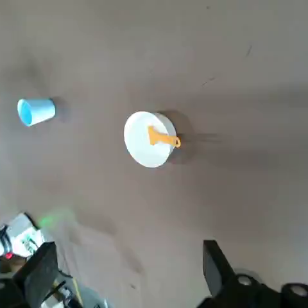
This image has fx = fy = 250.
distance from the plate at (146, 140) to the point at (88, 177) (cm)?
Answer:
30.0
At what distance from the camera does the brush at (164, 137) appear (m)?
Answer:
0.490
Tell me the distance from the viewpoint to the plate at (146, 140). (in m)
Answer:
0.542
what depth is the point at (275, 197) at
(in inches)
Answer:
17.3
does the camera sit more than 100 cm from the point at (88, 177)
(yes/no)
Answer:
No.
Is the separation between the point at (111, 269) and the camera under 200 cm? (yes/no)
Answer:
Yes.
